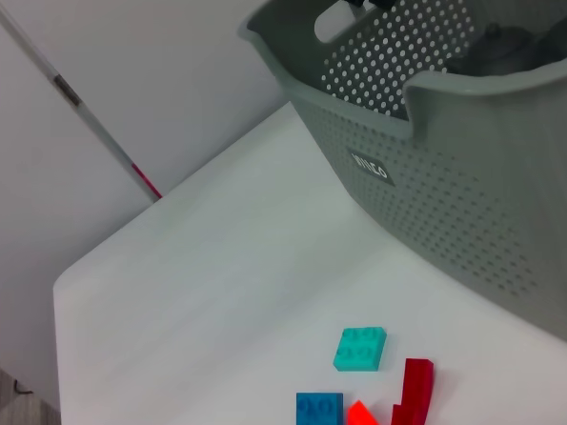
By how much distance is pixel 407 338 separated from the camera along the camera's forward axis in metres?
0.399

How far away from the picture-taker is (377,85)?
562 mm

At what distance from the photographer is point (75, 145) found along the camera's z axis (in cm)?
77.7

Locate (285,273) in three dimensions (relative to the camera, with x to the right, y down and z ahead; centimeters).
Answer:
(0.2, 5.7, 53.0)

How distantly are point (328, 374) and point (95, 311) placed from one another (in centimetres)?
36.4

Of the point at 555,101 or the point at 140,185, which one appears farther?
the point at 140,185

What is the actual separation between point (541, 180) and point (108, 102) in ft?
2.106

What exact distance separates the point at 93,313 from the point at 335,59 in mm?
398

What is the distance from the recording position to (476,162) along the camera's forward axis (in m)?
0.260

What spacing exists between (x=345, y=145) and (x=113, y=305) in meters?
0.376

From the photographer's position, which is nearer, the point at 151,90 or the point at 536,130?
the point at 536,130

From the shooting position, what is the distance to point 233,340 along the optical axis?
0.499 metres

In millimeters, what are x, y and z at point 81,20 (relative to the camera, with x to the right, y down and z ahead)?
(-248, -236, 716)

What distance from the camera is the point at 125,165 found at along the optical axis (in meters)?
0.814

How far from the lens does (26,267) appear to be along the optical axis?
0.830m

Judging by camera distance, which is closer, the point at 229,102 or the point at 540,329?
the point at 540,329

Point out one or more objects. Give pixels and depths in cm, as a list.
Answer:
- grey wall (142, 71): 76.5 cm

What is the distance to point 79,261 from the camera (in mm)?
806
